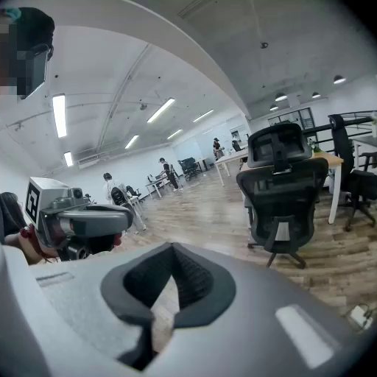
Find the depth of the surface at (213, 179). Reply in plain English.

About 4.66 metres.

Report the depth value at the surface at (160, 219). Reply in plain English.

Estimated at 2.89 metres.

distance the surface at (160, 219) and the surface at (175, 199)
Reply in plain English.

Somewhere around 1.33 metres.

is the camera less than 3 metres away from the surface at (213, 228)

Yes.

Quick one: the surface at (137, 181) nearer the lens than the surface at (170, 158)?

Yes.

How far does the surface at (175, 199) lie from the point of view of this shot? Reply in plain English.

4.12 metres, roughly.

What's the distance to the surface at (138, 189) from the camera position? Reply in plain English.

Approximately 5.37 metres.

